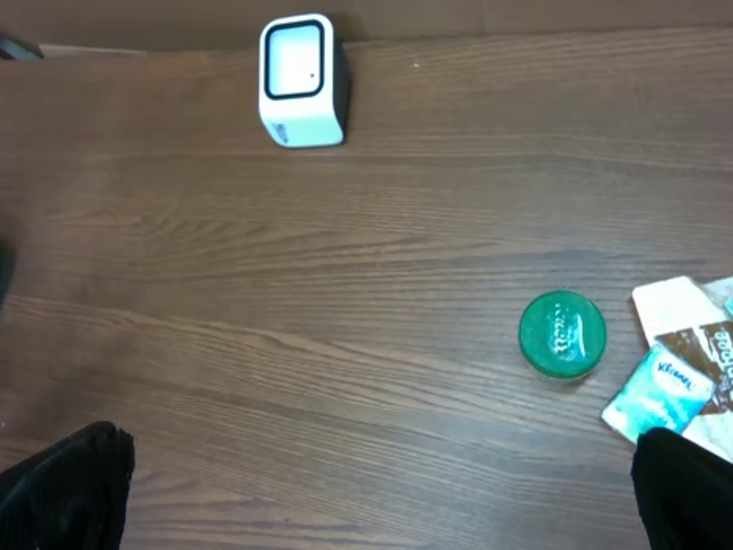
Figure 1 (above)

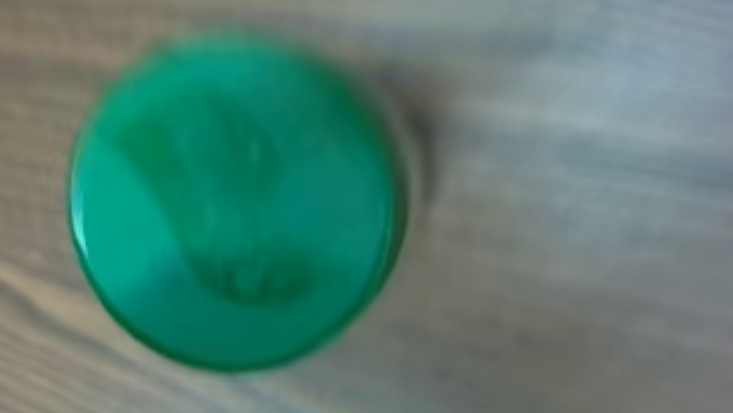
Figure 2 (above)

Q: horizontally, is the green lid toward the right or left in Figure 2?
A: left
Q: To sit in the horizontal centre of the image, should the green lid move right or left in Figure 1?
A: left
